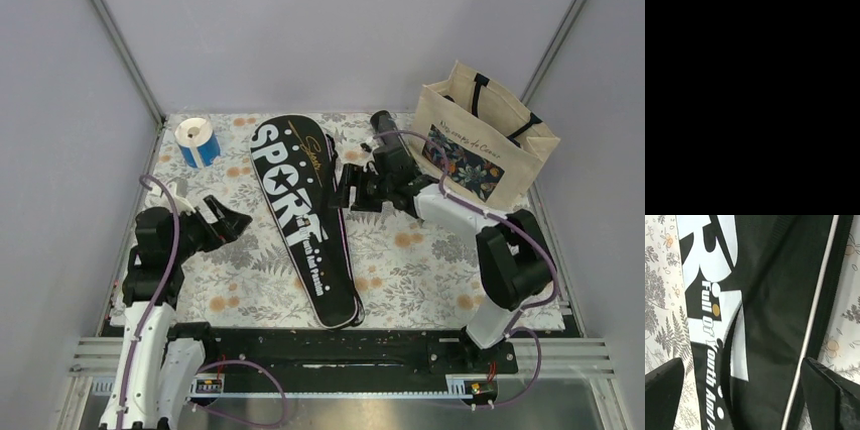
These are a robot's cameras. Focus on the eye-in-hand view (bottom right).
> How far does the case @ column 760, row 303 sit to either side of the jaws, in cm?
Estimate: 1.7 cm to the right.
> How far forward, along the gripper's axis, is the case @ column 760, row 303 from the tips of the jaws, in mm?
81 mm or so.
